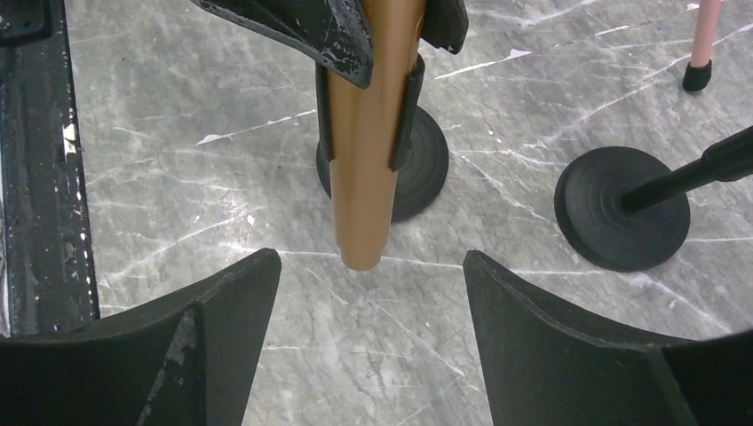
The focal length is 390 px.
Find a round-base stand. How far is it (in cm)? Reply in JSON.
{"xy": [626, 240], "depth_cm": 31.2}
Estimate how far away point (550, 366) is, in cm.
7.2
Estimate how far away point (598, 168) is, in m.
0.328
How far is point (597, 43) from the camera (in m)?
0.379
